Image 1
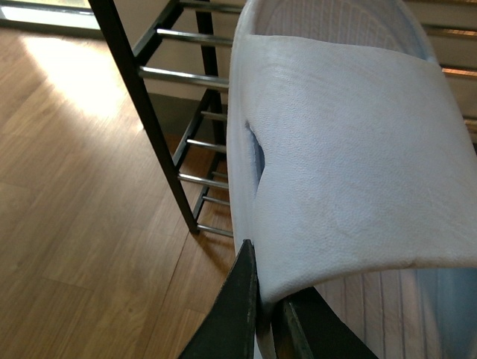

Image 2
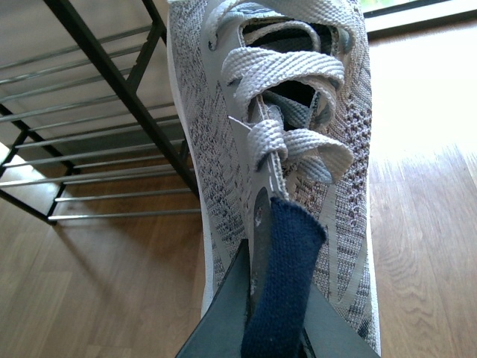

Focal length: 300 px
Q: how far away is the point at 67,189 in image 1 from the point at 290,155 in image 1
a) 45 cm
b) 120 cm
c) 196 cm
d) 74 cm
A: d
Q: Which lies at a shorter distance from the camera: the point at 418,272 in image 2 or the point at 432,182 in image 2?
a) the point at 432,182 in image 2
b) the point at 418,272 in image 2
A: b
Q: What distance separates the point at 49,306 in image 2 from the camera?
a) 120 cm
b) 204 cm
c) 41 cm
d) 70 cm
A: d
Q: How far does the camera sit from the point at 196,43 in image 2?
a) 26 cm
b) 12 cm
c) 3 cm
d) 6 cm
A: b
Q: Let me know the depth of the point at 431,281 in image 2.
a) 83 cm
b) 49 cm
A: b
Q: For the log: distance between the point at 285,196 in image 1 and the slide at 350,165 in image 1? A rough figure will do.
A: 2 cm
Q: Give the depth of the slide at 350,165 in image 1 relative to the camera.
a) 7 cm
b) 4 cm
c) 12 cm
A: a
